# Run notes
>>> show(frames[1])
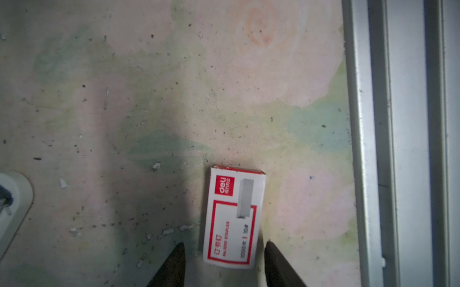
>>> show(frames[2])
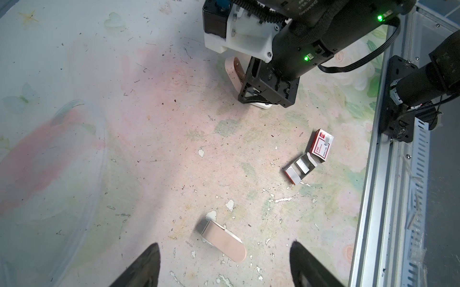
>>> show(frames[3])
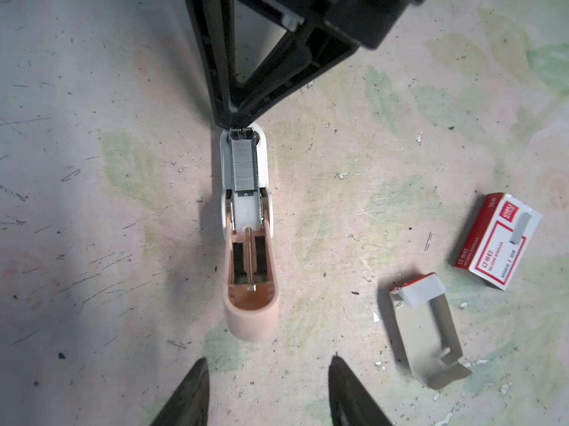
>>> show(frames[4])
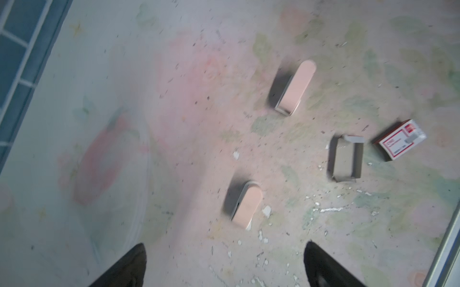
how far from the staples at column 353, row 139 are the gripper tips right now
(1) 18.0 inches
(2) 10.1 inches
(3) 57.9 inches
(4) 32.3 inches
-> (2)
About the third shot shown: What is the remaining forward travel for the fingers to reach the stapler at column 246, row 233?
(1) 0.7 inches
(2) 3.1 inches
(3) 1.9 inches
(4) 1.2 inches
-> (3)
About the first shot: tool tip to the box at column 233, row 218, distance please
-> 0.8 inches
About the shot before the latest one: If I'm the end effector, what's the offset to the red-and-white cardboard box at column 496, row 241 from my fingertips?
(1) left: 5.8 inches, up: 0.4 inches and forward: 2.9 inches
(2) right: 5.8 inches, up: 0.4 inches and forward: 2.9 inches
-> (2)
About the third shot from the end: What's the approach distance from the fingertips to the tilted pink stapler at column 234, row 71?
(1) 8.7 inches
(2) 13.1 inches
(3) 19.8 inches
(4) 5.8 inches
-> (1)
